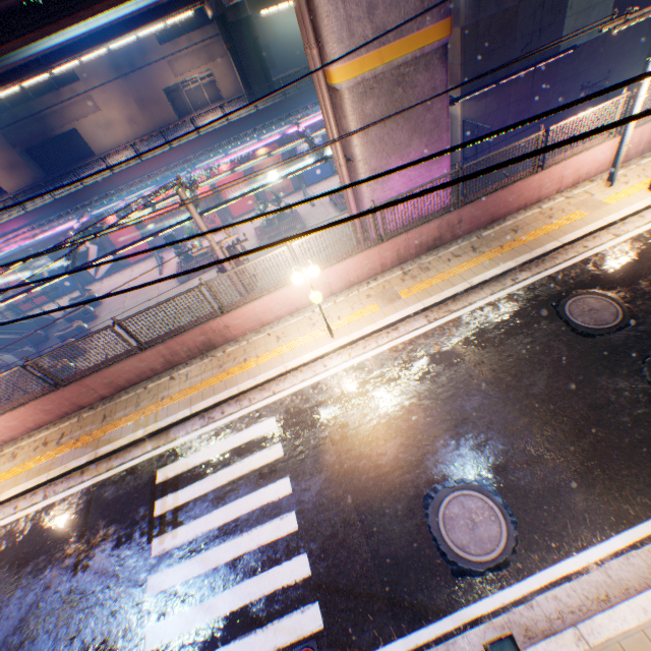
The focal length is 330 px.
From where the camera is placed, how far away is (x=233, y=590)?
5.89 m

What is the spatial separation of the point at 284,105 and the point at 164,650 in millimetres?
31122

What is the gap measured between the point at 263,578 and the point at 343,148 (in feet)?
35.9

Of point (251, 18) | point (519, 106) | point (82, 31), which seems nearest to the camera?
point (82, 31)

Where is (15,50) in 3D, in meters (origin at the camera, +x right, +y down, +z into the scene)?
(-9.46, -8.41, 9.95)

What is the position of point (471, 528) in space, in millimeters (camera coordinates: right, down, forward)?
(2466, 3429, 5500)

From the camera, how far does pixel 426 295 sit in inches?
356

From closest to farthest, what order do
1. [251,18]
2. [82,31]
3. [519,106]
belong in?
[82,31], [519,106], [251,18]

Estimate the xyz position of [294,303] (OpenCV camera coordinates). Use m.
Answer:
(-0.94, -0.66, 9.87)

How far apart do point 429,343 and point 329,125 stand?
682cm

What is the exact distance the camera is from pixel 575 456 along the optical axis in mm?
5754

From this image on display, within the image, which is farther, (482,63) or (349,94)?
(482,63)

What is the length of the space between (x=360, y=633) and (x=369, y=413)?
3674 millimetres

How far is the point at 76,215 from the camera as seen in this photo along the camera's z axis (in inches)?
904

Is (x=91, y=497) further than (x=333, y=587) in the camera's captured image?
Yes

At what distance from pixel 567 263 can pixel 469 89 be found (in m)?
15.1

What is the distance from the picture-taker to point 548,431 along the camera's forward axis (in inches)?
241

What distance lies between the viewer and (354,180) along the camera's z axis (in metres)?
10.3

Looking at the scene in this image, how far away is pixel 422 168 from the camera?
10.1 m

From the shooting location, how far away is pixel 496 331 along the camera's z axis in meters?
7.90

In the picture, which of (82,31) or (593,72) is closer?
(82,31)

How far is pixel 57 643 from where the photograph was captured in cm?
614

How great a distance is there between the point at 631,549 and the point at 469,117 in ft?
71.0
